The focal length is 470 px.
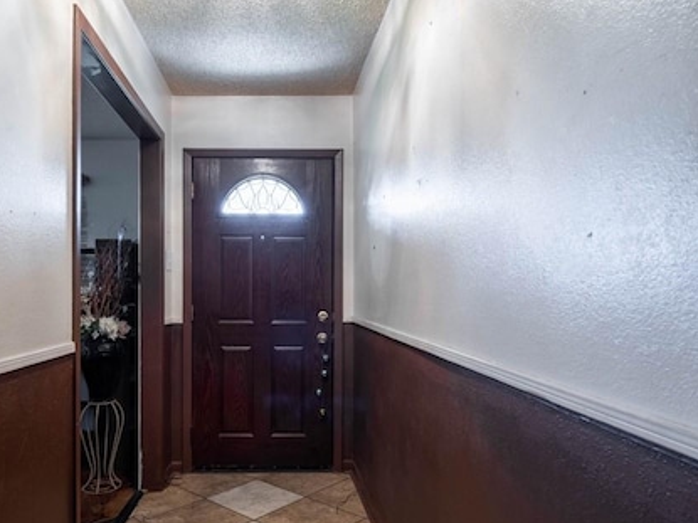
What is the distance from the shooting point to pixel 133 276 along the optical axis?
2.63m

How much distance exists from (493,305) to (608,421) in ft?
1.29

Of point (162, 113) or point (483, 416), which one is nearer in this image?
point (483, 416)

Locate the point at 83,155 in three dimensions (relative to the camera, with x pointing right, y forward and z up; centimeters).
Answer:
(-191, 318, 75)

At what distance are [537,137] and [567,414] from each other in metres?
0.49

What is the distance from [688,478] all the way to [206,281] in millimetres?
2600

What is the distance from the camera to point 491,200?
110 cm

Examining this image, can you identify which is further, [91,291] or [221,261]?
[221,261]

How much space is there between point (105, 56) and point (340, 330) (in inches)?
74.7

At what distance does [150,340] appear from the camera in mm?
2523

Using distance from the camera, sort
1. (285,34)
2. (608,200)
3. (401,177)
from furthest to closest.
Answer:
(285,34), (401,177), (608,200)

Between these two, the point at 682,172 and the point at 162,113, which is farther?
the point at 162,113

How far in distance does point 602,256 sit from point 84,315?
7.63 feet

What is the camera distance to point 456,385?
4.08 ft

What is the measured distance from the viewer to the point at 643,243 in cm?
66

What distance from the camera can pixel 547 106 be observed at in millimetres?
900

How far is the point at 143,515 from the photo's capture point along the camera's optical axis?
2.17m

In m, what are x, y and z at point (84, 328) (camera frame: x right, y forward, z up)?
(-1.32, 2.15, -0.34)

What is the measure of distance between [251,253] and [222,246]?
184 mm

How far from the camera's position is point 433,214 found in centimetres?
147

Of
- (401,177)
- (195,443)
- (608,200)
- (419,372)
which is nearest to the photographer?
(608,200)

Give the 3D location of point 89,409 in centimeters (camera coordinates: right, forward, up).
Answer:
(-145, 237, -82)

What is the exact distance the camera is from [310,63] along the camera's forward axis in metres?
2.60
